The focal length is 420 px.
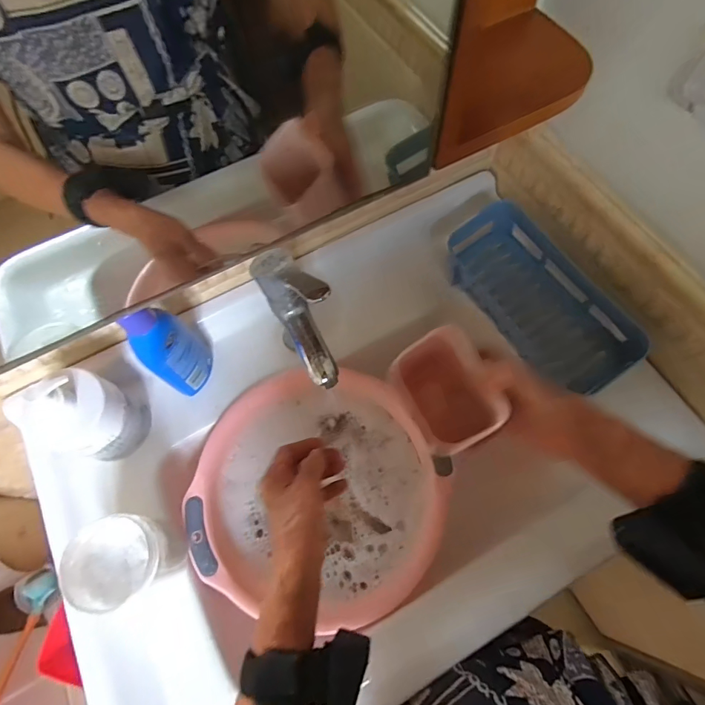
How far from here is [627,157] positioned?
1.415 ft

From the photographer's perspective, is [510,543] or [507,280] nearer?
[510,543]

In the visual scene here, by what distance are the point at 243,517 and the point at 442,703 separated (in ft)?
0.90

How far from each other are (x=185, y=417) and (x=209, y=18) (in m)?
0.54

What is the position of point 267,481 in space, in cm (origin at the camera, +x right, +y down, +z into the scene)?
(-7.8, 11.9, 38.9)

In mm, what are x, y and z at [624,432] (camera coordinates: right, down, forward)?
(212, 62, 329)

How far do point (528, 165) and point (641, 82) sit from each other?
17.7 cm

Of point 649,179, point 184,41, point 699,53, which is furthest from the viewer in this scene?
point 184,41

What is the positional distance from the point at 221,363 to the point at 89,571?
27.0 cm

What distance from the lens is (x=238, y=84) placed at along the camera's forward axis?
67.3cm

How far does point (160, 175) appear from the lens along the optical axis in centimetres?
63.2

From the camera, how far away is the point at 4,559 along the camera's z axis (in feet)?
2.06

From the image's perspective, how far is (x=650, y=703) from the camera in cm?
36.9

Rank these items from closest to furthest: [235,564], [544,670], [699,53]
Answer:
[699,53] < [544,670] < [235,564]

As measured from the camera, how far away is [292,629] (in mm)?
324

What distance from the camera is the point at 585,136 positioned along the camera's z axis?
0.46m

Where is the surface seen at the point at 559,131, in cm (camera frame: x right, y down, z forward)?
(23.9, -25.4, 48.7)

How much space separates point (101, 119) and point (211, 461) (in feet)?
1.52

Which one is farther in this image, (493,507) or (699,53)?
(493,507)

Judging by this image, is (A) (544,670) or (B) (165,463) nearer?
(A) (544,670)

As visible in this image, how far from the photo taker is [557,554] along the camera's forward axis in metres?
0.43

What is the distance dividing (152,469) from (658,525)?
1.671 ft

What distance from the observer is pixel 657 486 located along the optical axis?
0.32 meters
